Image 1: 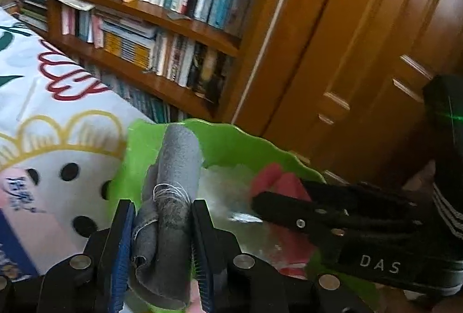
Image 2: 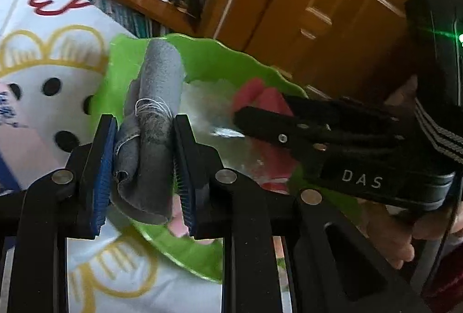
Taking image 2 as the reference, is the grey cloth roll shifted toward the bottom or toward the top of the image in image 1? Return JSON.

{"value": "toward the bottom"}

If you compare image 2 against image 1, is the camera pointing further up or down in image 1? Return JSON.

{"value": "up"}

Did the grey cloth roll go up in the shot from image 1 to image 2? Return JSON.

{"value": "yes"}

